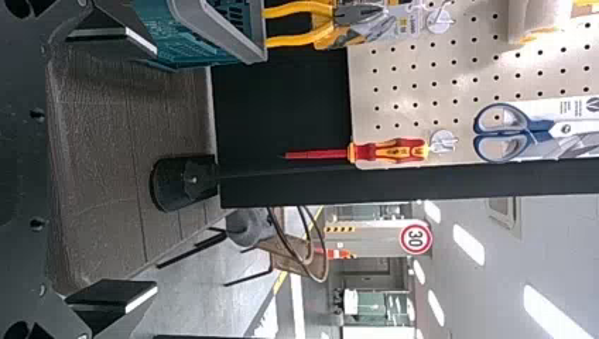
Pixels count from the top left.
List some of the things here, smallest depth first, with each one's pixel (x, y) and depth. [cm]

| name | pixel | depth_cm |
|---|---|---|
| blue handled scissors | [503, 132] | 37.6 |
| red yellow screwdriver | [396, 150] | 38.7 |
| yellow handled pliers | [344, 16] | 39.1 |
| black stand base | [175, 184] | 45.8 |
| beige pegboard | [421, 86] | 47.0 |
| round speed limit sign | [414, 239] | 558.8 |

